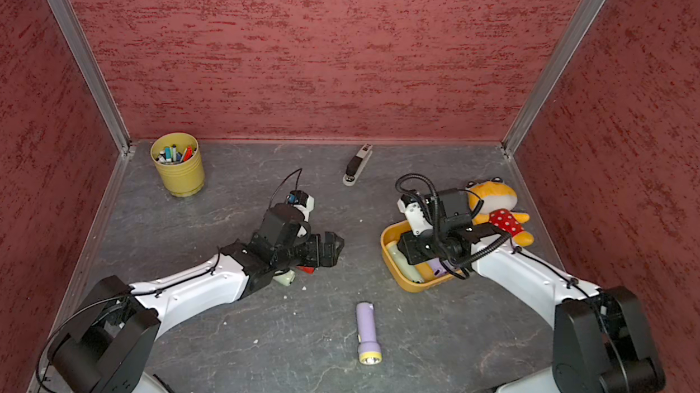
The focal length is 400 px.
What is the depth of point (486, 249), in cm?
56.6
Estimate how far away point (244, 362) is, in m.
0.835
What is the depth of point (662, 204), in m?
0.752
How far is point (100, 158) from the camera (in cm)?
114.2
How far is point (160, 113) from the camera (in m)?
1.189
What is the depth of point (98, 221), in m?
1.109
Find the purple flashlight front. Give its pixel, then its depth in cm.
(369, 351), 81.7 cm
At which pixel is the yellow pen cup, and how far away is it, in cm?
(178, 157), 106.5 cm
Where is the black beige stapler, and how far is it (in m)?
(356, 165), 1.121 m
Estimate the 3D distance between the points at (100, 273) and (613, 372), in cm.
98.3
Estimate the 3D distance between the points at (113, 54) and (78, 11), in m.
0.124
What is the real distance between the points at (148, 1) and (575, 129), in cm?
106.0
